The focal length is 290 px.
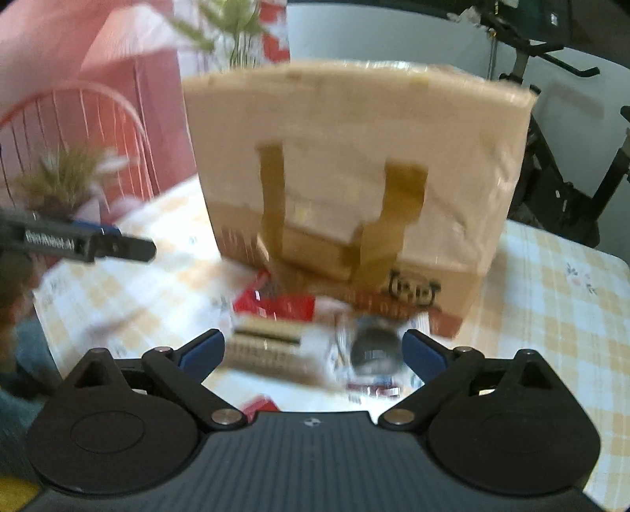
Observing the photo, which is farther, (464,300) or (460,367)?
(464,300)

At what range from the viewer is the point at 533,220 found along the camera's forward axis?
3.470 feet

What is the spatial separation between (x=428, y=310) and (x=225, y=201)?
22.5 cm

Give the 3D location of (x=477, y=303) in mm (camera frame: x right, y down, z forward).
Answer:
(177, 47, 277)

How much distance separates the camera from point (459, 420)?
0.050 metres

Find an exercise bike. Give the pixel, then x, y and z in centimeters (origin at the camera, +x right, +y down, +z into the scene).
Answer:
(546, 172), at (90.2, -33.9, 82.5)

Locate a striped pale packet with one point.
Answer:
(264, 347)

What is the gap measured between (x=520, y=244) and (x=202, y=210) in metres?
0.515

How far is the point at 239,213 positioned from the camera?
29.3 cm

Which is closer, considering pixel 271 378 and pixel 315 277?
pixel 271 378

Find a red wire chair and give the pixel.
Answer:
(79, 130)

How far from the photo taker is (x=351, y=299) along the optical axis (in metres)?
0.277

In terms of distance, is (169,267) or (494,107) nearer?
(494,107)

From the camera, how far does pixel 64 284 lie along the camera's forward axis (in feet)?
1.112

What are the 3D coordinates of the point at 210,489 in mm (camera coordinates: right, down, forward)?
(-16, 37, 35)

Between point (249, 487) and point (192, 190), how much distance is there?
0.587 meters

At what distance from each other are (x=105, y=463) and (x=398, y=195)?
0.201m

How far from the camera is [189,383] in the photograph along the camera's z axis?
6.8cm

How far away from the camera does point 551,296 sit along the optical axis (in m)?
0.269

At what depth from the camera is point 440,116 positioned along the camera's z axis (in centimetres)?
14.3
